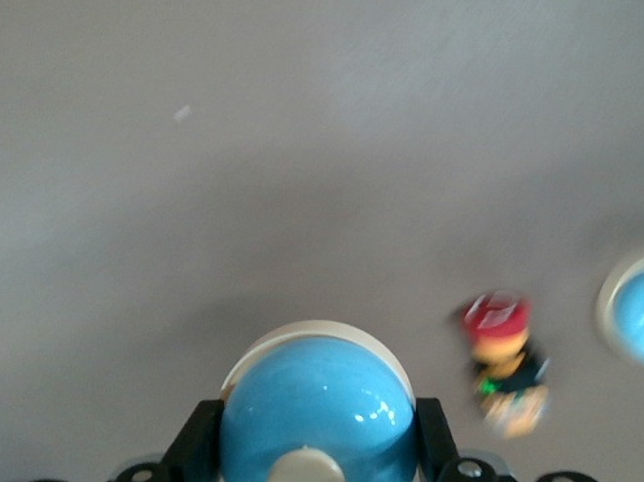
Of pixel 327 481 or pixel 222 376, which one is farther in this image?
pixel 222 376

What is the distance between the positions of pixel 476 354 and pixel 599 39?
0.198 meters

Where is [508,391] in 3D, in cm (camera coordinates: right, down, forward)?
(11.1, 8.9, 29.0)

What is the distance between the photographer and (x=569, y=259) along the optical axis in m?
0.297

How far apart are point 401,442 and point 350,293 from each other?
177mm

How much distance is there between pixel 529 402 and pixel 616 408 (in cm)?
7.6

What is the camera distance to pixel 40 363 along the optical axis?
331 millimetres

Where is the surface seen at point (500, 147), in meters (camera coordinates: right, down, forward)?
(0.104, -0.055, 0.285)

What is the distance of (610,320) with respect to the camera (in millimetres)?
295

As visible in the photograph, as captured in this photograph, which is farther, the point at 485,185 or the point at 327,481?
the point at 485,185

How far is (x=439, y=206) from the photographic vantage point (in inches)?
11.61

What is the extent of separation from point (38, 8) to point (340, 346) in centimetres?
26.6

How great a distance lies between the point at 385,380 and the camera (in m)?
0.139

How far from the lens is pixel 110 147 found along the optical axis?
298mm

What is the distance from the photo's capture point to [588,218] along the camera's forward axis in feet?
0.954

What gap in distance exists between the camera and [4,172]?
305mm

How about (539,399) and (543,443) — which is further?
(543,443)

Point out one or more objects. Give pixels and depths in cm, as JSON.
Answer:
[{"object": "bell", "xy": [324, 398], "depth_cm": 13.2}]
